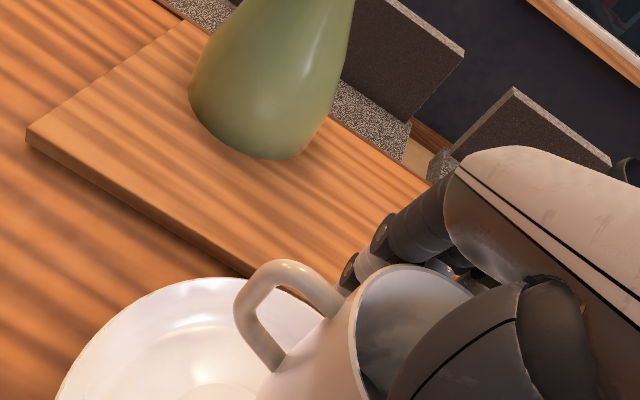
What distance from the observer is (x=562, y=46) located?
2.232m

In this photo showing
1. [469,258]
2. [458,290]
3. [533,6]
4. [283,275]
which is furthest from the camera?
[533,6]

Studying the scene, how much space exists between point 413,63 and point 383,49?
0.081 metres

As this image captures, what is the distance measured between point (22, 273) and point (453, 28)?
2.317 meters

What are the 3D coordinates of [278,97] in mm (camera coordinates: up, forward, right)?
(103, 481, -42)

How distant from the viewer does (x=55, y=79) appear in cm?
48.8

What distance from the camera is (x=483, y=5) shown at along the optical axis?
2.219m

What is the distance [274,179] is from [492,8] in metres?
2.077

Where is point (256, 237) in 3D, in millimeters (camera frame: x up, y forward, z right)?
(-36, 467, -62)

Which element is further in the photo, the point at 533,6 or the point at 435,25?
the point at 435,25

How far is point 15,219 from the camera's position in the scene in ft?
1.265

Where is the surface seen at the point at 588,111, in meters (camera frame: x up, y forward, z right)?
(0.439, 2.381, 1.332)

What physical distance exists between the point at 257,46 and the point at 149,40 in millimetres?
209

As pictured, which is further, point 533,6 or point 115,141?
point 533,6

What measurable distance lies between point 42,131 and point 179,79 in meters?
0.170

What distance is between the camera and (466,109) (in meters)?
2.556

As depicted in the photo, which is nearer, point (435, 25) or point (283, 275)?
point (283, 275)

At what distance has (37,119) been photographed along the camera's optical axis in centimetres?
45.0

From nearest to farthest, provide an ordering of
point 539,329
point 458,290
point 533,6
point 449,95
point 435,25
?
point 539,329 < point 458,290 < point 533,6 < point 435,25 < point 449,95

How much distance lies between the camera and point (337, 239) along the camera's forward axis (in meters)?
0.521

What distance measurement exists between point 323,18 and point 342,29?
0.027m

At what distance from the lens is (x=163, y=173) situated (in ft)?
1.500

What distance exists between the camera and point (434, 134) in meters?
2.633
